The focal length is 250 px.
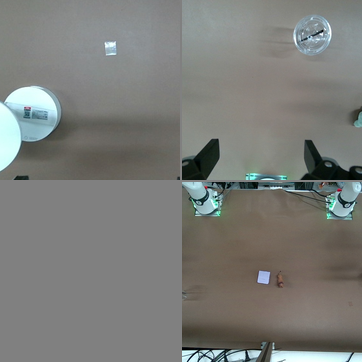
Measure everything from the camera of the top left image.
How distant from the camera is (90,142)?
575 mm

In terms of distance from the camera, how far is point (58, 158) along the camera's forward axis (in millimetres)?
586

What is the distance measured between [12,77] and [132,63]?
0.880ft

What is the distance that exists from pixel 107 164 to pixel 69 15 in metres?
0.35

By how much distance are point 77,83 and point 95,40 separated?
4.02 inches

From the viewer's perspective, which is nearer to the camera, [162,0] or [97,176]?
[162,0]

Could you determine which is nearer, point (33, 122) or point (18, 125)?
point (18, 125)

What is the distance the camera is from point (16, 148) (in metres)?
0.37

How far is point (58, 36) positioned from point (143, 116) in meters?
0.26

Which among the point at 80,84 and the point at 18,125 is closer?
the point at 18,125

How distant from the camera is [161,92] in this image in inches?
21.61

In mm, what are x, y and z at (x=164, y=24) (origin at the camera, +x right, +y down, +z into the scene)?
(165, -145, 535)

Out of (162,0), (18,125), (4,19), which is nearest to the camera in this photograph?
(18,125)

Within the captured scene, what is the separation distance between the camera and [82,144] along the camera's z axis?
22.74 inches

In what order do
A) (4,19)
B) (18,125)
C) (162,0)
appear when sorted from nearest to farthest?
(18,125) → (162,0) → (4,19)

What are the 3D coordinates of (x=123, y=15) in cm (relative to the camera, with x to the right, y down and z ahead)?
(7.4, -16.3, 54.3)

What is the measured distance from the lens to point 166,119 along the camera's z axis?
553 mm

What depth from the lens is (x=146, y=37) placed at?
1.779 feet

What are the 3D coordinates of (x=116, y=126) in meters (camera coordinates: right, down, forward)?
(0.061, 0.083, 0.566)

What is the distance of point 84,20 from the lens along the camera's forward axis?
553mm

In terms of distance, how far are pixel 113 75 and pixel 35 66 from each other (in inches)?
6.83

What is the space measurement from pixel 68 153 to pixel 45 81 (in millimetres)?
172

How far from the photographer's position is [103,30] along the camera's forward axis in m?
0.55
